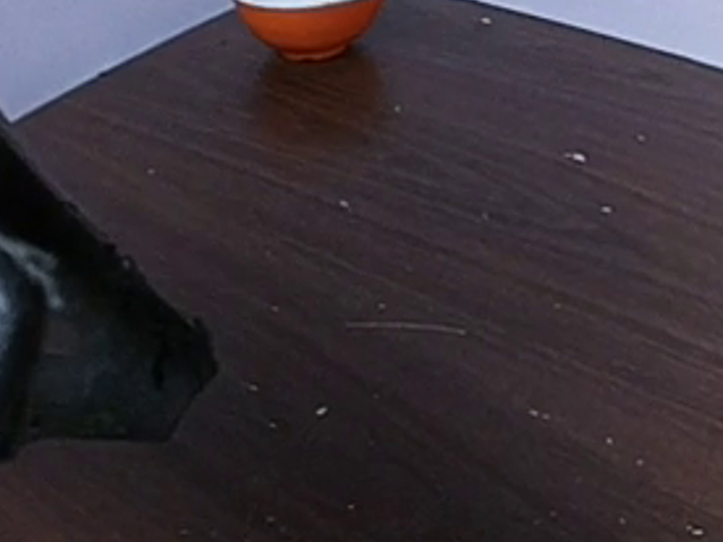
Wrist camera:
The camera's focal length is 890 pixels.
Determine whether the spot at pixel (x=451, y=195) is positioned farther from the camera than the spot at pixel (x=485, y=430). Yes.
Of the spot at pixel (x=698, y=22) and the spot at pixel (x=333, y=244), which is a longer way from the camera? The spot at pixel (x=698, y=22).
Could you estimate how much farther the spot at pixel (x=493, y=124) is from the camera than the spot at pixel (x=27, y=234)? Around 17.0 inches.
